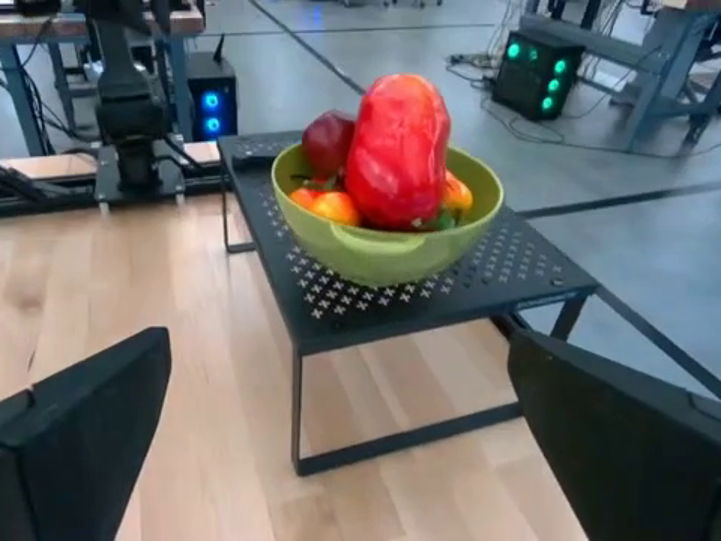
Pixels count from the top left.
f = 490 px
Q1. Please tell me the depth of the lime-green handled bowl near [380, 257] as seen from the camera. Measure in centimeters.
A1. 27.0 cm

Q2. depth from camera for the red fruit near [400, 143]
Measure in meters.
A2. 0.269 m

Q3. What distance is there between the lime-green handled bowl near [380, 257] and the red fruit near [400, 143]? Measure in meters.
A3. 0.064 m

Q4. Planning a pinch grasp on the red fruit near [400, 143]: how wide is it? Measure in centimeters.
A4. 5.2 cm

